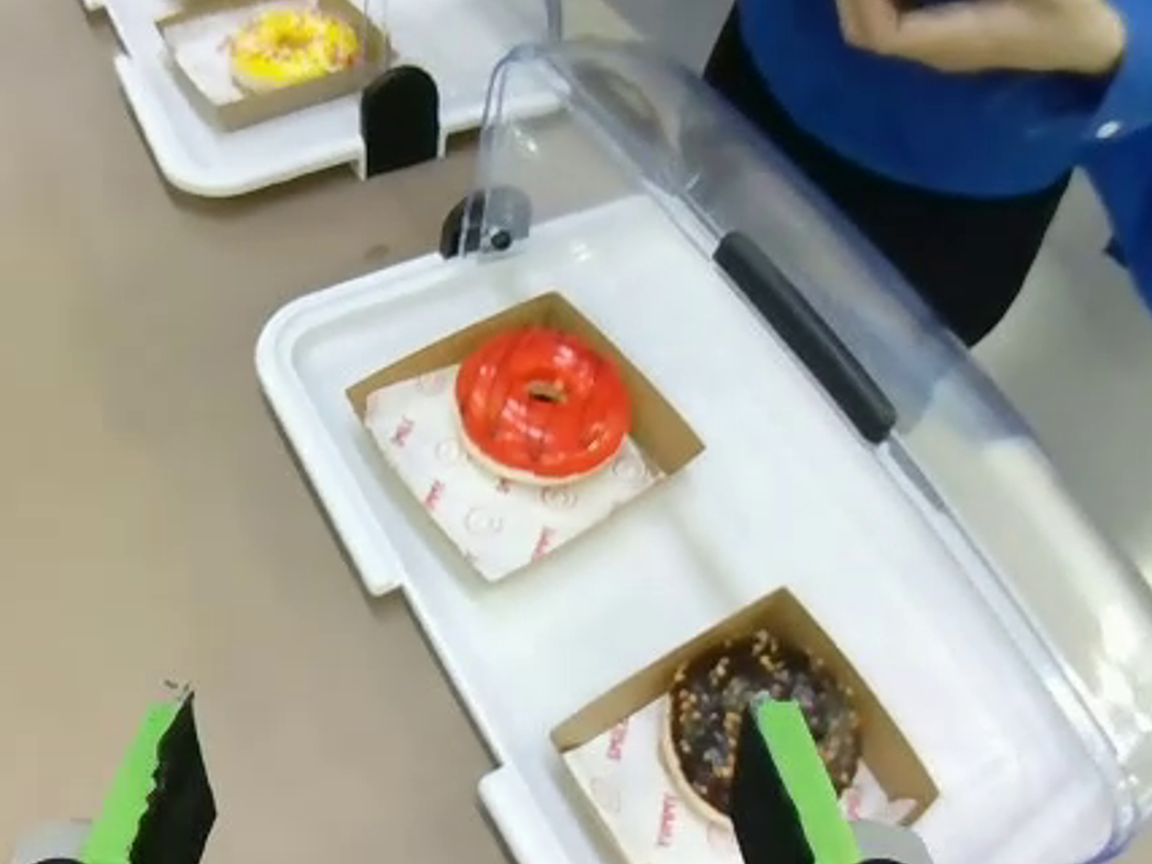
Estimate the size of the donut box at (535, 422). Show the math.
True size: about 13.8 cm
Opposite edges: (412, 497), (631, 365)
Size in the image = sqrt((631 - 412)^2 + (497 - 365)^2) = 256 px
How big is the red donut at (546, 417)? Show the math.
True size: about 8.8 cm
Opposite edges: (462, 428), (623, 382)
Size in the image = sqrt((623 - 462)^2 + (428 - 382)^2) = 167 px
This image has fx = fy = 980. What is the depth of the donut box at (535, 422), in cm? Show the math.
Depth = focal length * true size / size in the image = 980 * 13.8 / 256 = 52.8 cm
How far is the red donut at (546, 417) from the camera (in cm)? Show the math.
Depth = focal length * true size / size in the image = 980 * 8.8 / 167 = 51.6 cm
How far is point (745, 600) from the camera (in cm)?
47.8
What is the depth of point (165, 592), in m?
0.463
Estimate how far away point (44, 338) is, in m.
0.542
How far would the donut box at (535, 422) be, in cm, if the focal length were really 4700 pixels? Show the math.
Depth = focal length * true size / size in the image = 4700 * 13.8 / 256 = 253.4 cm
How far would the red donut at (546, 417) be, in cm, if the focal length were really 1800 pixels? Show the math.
Depth = focal length * true size / size in the image = 1800 * 8.8 / 167 = 94.9 cm
